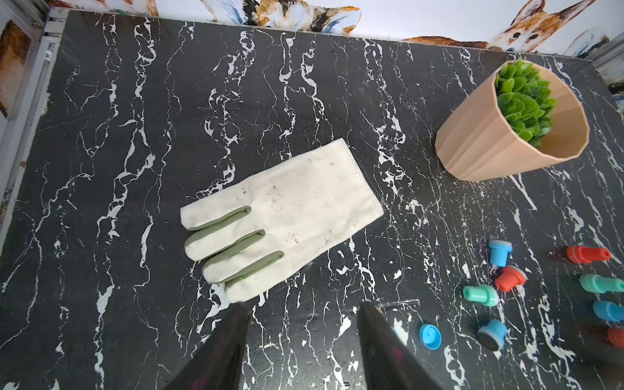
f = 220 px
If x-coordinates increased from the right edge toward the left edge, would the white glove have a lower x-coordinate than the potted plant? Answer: no
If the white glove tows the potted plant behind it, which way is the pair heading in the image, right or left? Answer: left
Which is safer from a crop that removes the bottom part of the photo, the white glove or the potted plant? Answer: the potted plant
